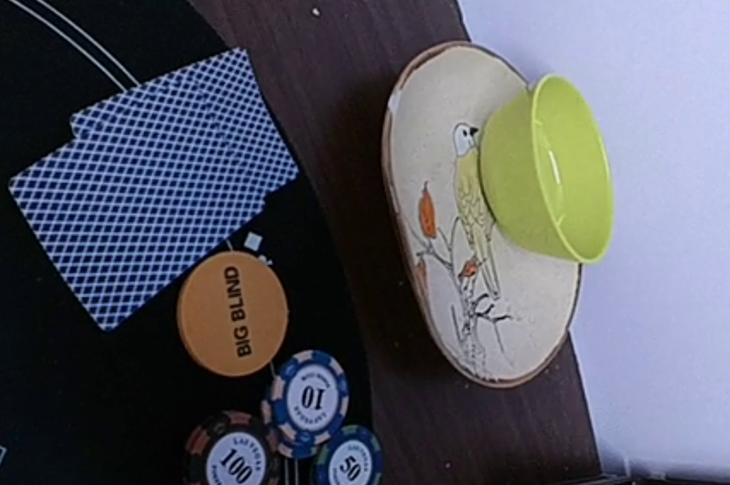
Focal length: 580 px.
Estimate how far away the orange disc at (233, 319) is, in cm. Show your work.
Actual size ≈ 4.8 cm
Endpoints: (233, 251), (233, 376)
Size in pixels = 376 − 251 = 125 px
Distance from the camera = focal length × actual size ÷ size in pixels = 580 × 4.8 ÷ 125 = 22.3 cm
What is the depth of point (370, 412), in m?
0.27
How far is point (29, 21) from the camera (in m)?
0.17
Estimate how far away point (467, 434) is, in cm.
32.8
